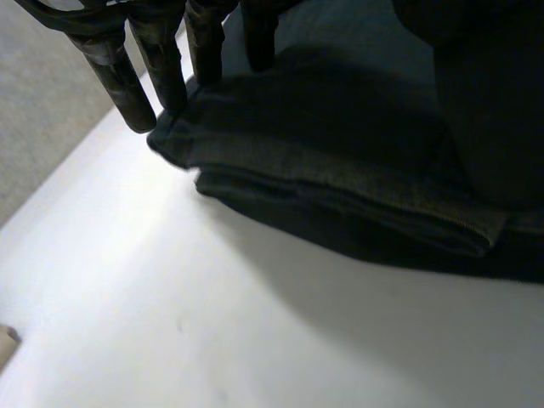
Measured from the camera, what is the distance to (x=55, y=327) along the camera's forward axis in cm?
25.2

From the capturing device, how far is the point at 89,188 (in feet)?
1.277

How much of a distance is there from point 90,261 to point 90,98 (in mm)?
397

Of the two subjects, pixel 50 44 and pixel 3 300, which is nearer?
pixel 3 300

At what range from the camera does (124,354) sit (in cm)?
19.7

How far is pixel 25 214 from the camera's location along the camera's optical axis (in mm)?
508

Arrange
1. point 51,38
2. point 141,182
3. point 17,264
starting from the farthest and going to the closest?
point 51,38 → point 17,264 → point 141,182

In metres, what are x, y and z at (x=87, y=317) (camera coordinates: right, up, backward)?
(-0.134, -0.080, -0.238)

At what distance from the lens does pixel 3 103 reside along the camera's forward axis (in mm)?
503

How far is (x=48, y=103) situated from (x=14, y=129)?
0.065 metres

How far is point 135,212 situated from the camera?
28.4 cm

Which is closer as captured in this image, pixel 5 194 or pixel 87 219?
pixel 87 219

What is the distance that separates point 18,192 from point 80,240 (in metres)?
0.338

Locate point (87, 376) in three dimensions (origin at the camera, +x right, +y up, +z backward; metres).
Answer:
(-0.113, -0.104, -0.202)

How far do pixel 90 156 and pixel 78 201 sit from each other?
0.372ft

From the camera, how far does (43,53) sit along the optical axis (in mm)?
510

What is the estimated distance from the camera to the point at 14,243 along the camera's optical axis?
0.445 meters

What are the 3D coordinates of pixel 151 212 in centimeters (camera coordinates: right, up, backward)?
(-9.7, -0.5, -26.8)

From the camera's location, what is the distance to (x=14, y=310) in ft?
1.020

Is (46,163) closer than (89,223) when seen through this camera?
No

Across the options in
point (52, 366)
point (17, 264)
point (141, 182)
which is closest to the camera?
point (52, 366)

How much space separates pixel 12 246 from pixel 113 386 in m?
0.360

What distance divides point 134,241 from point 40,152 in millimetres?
418
